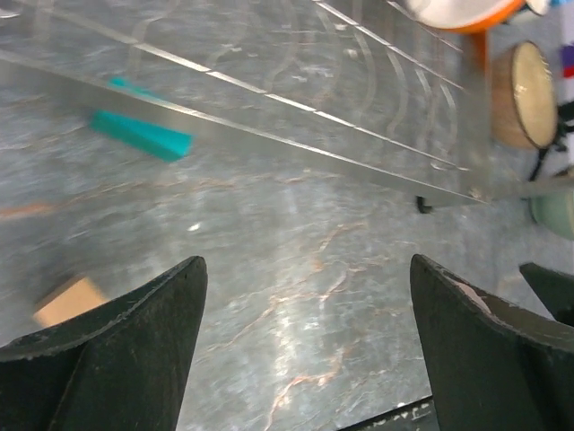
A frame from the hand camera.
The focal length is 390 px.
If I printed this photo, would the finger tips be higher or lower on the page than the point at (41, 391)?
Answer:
higher
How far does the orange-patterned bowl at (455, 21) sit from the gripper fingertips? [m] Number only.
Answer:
0.281
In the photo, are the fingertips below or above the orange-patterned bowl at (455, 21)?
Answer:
below
